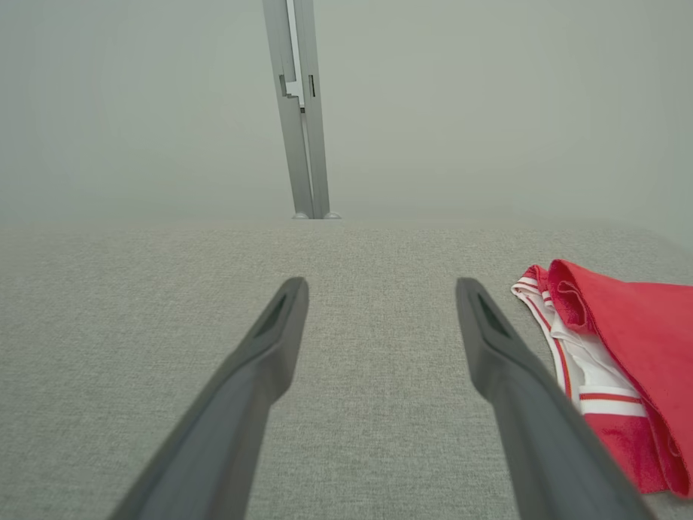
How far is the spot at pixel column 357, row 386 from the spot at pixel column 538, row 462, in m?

About 0.192m

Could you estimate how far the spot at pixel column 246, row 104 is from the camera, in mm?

About 680mm

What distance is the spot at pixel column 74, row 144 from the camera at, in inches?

About 29.9in

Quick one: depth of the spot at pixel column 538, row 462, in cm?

About 6.0cm

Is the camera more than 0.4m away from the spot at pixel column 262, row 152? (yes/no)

Yes

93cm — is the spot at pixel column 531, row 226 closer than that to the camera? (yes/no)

Yes

